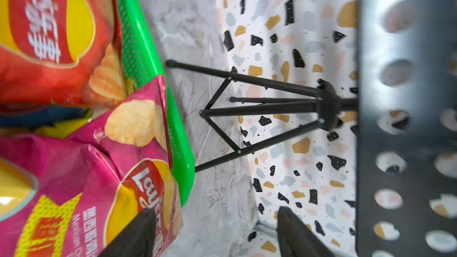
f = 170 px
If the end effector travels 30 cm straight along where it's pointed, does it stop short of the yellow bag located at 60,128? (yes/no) No.
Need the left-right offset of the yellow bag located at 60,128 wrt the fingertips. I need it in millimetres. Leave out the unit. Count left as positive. +188
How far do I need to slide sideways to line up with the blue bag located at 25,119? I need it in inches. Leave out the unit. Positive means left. +8.1
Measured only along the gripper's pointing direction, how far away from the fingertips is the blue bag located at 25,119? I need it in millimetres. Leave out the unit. 101
